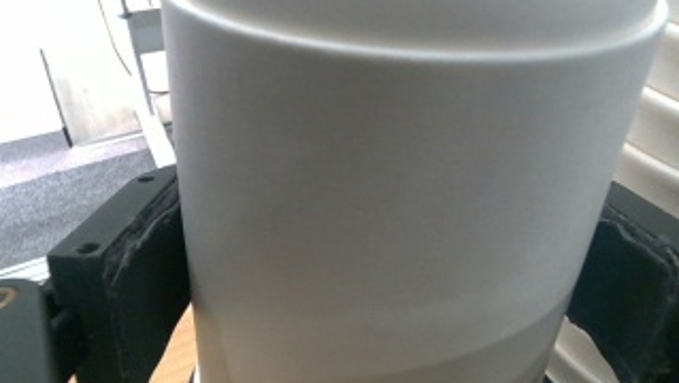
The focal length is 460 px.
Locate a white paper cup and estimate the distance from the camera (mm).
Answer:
(401, 224), 54 mm

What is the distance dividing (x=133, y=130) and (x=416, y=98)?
1.824m

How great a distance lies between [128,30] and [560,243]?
65.89 inches

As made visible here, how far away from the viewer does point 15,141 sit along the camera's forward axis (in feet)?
5.177

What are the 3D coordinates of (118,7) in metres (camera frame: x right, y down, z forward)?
(-0.685, -0.570, 1.434)

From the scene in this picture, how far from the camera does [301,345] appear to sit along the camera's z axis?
0.216ft

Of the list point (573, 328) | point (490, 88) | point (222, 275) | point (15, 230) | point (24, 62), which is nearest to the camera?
point (490, 88)

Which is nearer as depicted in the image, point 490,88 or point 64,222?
point 490,88

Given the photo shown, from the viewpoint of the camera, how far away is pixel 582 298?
0.089 m

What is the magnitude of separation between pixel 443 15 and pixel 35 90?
2.078m

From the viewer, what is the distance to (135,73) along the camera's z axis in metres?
1.601

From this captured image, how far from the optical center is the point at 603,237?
82mm

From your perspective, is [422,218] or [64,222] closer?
[422,218]

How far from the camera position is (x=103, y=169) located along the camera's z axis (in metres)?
1.506

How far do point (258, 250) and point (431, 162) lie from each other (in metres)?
0.026

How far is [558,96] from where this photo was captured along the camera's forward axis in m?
0.050

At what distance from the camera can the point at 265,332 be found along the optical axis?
2.65 inches

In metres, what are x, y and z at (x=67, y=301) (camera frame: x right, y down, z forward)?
(-0.041, 0.017, 0.069)
